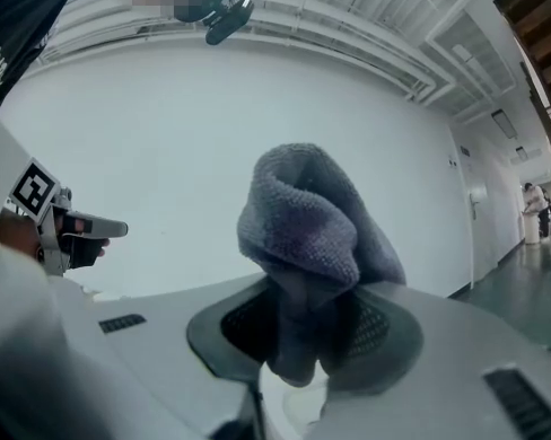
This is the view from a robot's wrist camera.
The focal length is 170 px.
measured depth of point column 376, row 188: 105 cm
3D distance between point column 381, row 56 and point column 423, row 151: 99 cm
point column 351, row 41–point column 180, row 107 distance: 136 cm
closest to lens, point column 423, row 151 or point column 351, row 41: point column 351, row 41
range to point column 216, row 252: 89 cm
